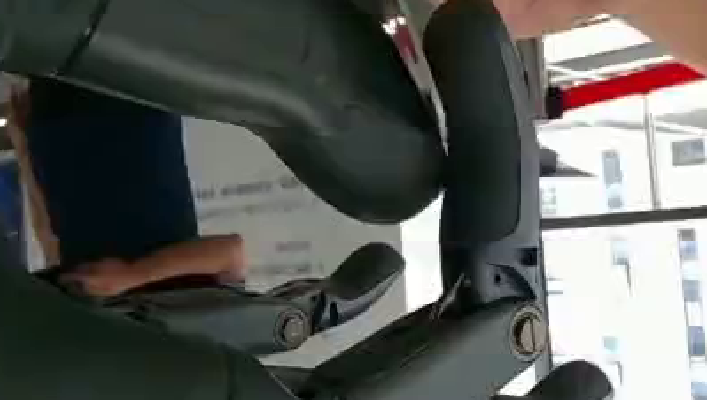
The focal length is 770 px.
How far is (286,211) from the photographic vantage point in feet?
12.316

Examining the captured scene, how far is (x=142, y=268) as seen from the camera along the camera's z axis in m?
1.853

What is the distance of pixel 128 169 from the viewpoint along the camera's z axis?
1851mm

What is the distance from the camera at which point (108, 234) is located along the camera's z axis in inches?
73.26

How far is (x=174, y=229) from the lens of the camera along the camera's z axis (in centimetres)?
193.1

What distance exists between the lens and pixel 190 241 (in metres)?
1.943

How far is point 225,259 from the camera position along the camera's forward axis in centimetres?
196.1

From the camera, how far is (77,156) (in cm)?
184.6

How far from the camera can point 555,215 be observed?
163.32 inches
